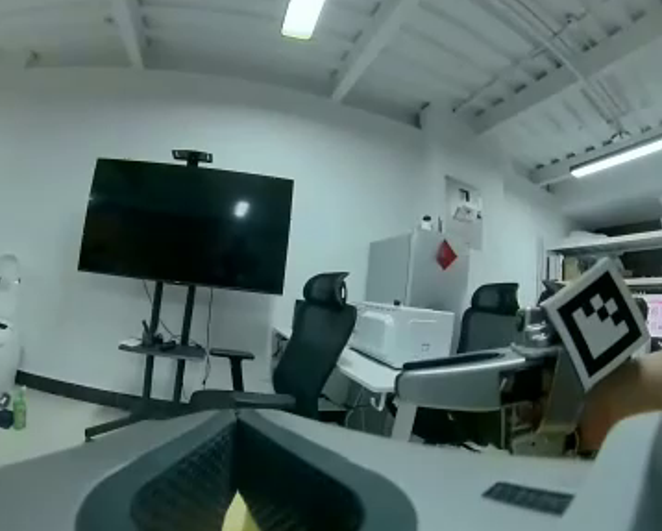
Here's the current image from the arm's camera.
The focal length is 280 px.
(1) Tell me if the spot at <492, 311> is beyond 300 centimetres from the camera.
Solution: Nope
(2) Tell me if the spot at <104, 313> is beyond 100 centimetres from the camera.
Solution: Yep
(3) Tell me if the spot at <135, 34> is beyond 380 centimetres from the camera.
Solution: Nope
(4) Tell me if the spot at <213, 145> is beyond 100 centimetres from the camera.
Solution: Yep
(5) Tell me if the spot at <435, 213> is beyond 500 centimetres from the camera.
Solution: Nope
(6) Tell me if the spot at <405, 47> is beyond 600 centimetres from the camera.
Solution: Nope
